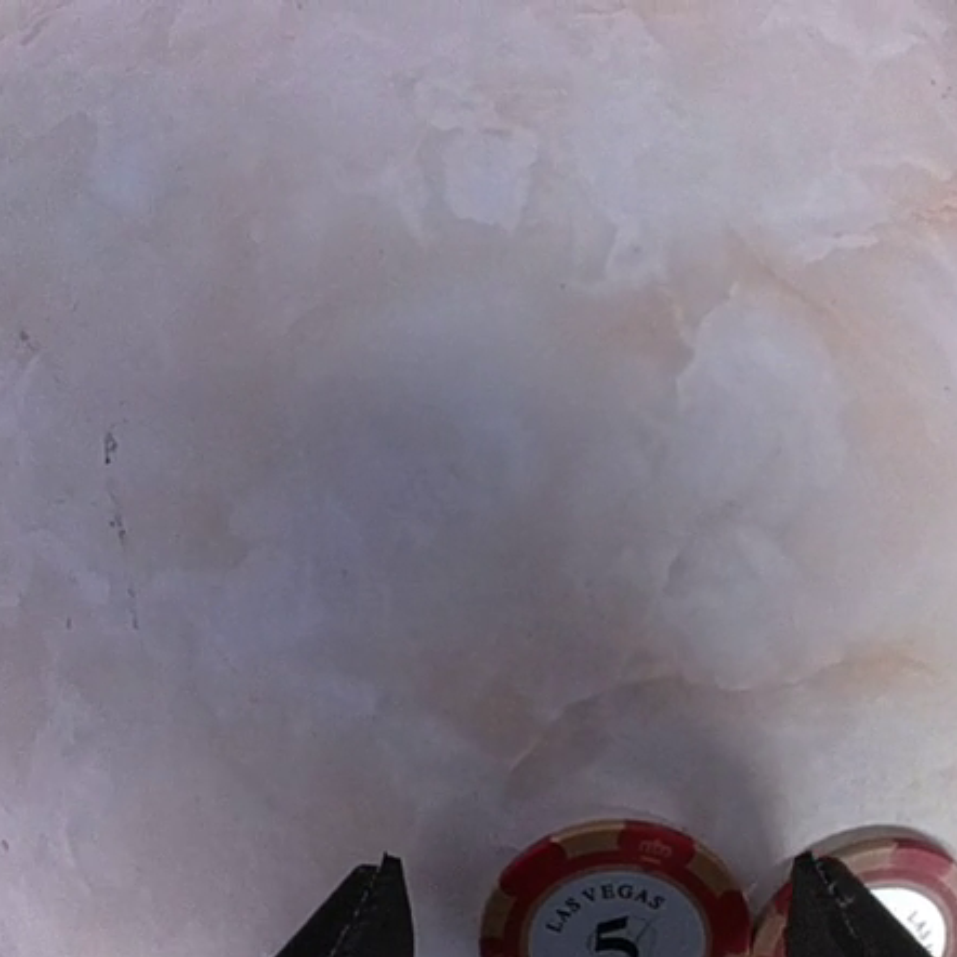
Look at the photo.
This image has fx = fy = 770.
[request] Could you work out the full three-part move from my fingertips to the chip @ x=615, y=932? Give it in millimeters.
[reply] 3mm right, then 8mm down, then 0mm forward
